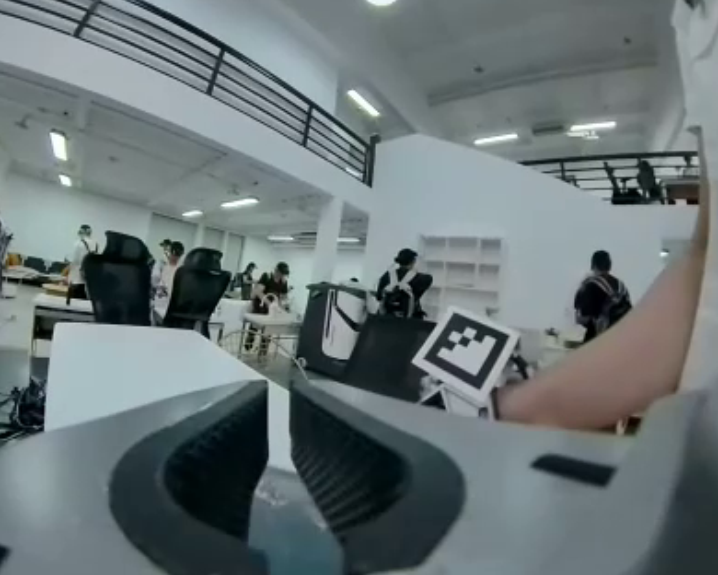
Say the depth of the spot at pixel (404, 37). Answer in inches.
166.6 inches, roughly.
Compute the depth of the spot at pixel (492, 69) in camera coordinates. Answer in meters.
I'd say 4.666 meters.
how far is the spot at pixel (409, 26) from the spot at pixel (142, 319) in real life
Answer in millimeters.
Approximately 6117 millimeters.
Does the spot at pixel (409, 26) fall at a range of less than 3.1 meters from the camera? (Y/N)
N.
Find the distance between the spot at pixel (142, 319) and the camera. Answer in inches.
52.1 inches or so.
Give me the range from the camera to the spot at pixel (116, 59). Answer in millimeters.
It's roughly 1319 millimeters from the lens.
